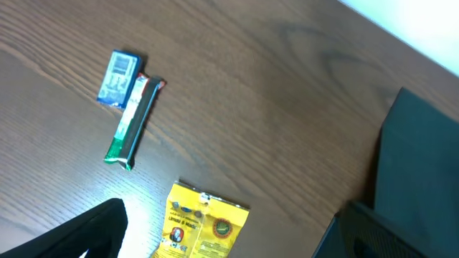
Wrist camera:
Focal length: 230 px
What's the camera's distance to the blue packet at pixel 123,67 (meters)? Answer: The depth is 0.323 m.
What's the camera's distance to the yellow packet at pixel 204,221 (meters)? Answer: The depth is 0.320 m.
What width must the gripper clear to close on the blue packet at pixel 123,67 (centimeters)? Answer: About 4.0 cm, judging by the image.
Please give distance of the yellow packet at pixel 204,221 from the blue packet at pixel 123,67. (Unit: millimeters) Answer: 241 mm
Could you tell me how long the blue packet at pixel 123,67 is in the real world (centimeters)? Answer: I'd say 7.6 cm.
